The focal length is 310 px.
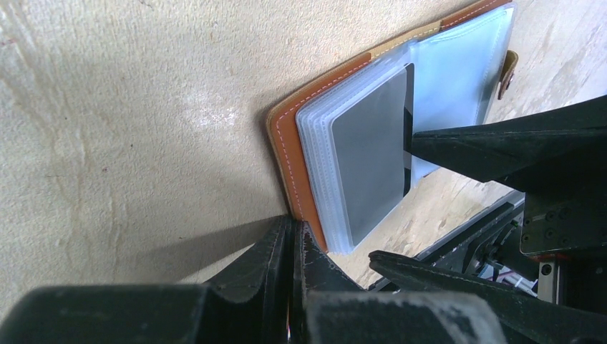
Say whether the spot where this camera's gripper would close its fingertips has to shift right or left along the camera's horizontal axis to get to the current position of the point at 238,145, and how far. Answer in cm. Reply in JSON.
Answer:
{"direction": "left", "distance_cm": 1.8}

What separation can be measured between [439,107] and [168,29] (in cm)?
14.2

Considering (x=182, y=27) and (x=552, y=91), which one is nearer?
(x=182, y=27)

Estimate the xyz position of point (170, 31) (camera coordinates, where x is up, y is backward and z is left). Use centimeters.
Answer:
(4.0, -8.5, 3.8)

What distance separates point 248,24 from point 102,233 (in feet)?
0.269

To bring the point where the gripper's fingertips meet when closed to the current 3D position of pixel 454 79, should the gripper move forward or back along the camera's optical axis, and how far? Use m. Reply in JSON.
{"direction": "forward", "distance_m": 0.019}

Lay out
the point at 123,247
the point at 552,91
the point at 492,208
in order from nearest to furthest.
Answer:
the point at 123,247, the point at 552,91, the point at 492,208

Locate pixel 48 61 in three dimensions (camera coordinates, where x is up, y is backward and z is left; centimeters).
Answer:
(2.7, -7.2, 6.2)

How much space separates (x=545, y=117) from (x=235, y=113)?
14.2 centimetres

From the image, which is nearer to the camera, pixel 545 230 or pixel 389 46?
pixel 389 46

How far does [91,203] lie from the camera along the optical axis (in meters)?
0.092

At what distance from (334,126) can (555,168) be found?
12.1cm

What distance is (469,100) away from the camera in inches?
7.38

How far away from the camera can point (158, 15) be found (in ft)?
0.267

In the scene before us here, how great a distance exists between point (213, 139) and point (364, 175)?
0.238 ft

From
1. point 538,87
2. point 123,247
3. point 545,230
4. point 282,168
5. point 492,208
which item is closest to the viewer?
point 123,247

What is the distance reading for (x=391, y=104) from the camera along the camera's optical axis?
5.48 inches

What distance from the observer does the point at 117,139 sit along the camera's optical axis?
0.089 m

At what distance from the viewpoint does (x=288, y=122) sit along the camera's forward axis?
113 millimetres

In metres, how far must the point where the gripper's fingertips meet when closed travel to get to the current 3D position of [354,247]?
0.042

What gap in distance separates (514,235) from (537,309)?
1.291ft

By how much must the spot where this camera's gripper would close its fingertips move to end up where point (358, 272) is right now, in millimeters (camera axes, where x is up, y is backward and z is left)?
(-51, -87, -47)

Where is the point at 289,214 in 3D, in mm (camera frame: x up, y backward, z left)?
(-19, -150, 9)

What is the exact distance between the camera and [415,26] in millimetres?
146

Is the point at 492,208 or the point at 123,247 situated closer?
the point at 123,247

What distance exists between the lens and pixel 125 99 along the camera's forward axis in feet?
0.280

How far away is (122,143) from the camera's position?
9.0 centimetres
